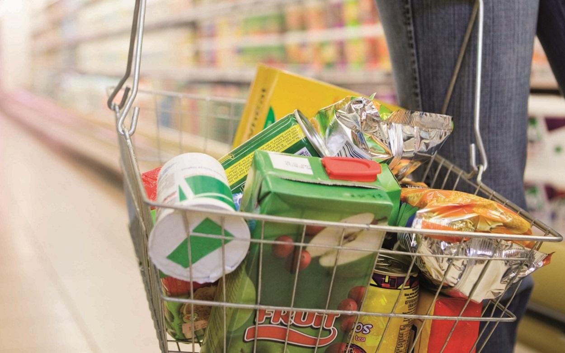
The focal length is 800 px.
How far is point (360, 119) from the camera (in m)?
0.886
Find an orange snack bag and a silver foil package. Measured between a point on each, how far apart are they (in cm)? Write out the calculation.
Orange snack bag: at (463, 212), depth ~ 77.9 cm
Silver foil package: at (472, 269), depth ~ 77.5 cm
Difference in the image plane ~ 5.5 cm
Depth difference = 77.9 - 77.5 = 0.4 cm
Distance = sqrt(difference in the image plane**2 + depth difference**2) = sqrt(5.5**2 + 0.4**2) = 5.5 cm
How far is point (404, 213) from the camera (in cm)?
82.1
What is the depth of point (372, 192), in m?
0.740
